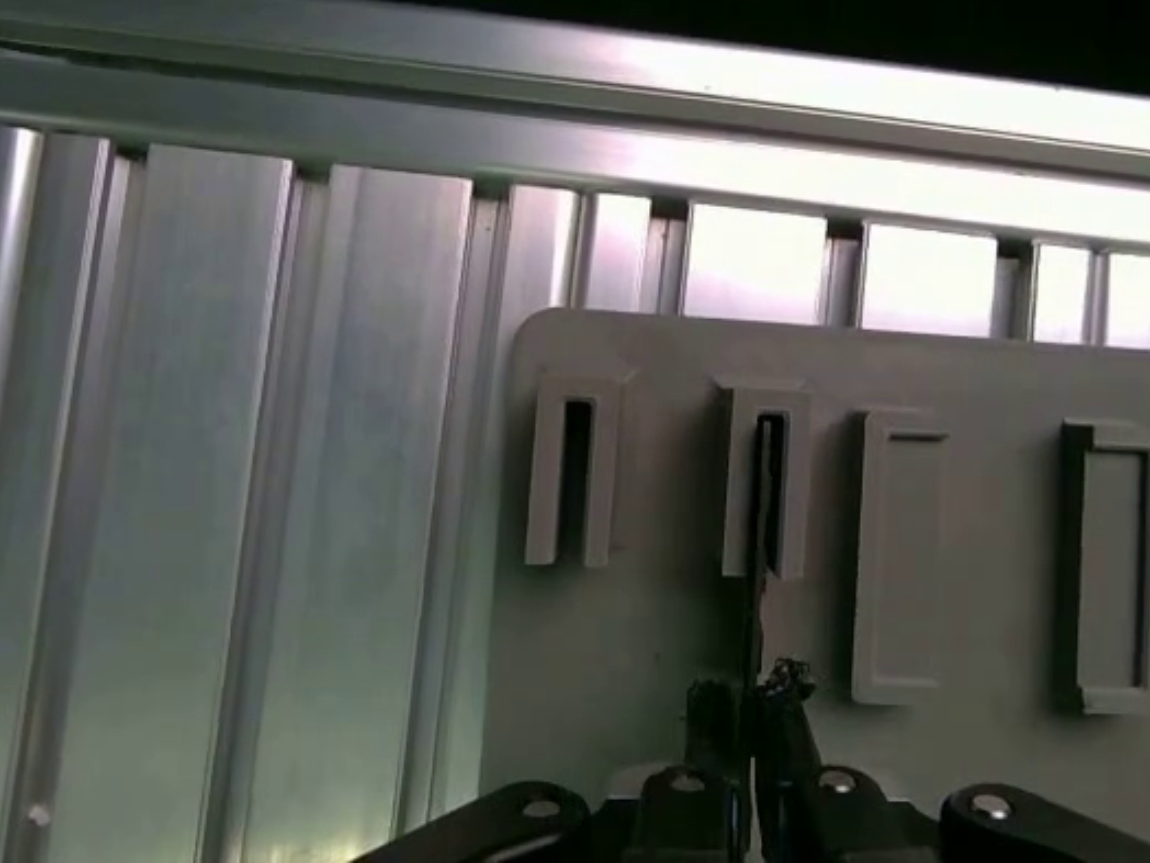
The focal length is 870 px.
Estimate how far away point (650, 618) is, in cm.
18.3
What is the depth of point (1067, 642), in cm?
18.2
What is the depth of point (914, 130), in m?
0.20
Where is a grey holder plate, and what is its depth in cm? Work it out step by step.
Pixel: (1050, 620)
Opposite edges: (935, 803), (968, 341)
Apparent span = √((968 − 935)² + (803 − 341)²) = 463 px
Physical span ≈ 9.9 cm
Depth = focal length × physical span ÷ apparent span = 870 × 9.9 ÷ 463 = 18.6 cm
